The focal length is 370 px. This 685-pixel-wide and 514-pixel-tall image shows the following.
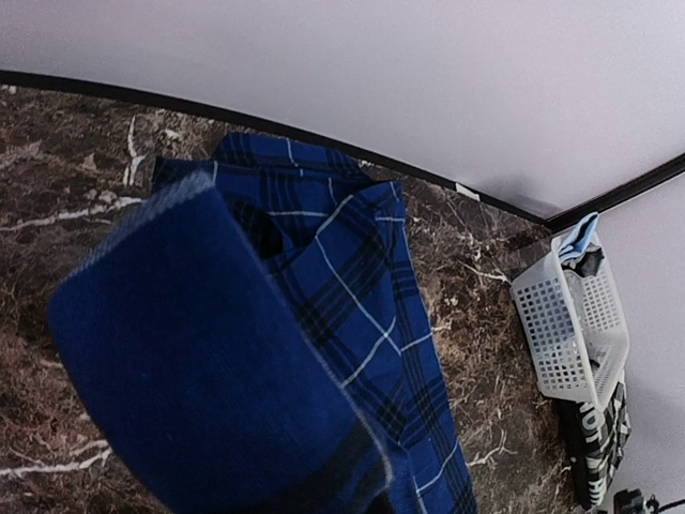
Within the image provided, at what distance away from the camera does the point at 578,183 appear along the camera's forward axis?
0.620 meters

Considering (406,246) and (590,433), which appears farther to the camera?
(590,433)

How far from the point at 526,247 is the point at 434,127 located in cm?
32.6

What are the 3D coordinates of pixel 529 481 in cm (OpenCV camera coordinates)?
(28.4, 32.2, 41.1)

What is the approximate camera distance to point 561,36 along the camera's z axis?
0.940 feet

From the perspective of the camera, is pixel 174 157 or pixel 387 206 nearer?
pixel 174 157

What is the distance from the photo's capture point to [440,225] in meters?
0.471

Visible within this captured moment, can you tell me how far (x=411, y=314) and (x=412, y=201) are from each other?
159 mm

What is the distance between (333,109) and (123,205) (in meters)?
0.248

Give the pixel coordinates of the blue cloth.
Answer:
(192, 363)

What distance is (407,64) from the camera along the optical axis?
0.333 m

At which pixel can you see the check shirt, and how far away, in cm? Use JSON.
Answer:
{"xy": [364, 289], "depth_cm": 31.8}

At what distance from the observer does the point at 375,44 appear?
0.304 metres

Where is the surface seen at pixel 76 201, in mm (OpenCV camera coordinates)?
(-193, -43, 228)

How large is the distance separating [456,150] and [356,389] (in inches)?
14.65

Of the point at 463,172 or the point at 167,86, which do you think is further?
the point at 463,172

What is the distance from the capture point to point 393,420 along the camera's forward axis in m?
0.286

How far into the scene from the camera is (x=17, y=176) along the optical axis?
8.00 inches

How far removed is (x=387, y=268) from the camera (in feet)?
1.087
